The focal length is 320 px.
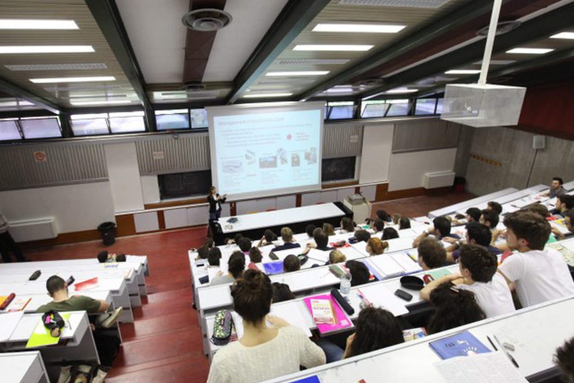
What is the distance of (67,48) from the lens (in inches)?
143

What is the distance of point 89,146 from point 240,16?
6088 millimetres

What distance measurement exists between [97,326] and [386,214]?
535 centimetres

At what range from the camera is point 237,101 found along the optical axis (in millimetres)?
8572

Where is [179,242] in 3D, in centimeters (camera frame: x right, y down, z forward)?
(-271, 131, 827)

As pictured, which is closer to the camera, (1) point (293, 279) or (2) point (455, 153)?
(1) point (293, 279)

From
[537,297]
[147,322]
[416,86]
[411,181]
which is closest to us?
[537,297]

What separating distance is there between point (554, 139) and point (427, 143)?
11.1ft

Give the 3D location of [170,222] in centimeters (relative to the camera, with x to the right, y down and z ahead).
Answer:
(-317, 86, 886)

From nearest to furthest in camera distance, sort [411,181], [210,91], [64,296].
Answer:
[64,296], [210,91], [411,181]

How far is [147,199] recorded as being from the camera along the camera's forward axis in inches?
340

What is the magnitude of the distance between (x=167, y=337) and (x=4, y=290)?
7.12 ft

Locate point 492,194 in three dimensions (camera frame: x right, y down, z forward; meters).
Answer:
(5.69, 0.08, 8.63)

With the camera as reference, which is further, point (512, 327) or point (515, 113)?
point (515, 113)

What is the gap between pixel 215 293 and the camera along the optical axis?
337 cm

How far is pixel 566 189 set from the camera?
7.24 metres

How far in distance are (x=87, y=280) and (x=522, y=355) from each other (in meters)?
4.89

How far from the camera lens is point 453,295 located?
2228mm

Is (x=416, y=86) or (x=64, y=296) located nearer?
(x=64, y=296)

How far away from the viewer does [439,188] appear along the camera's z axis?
11158mm

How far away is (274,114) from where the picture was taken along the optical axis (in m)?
8.24

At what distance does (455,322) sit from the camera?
214 cm

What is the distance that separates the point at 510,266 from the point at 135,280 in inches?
204
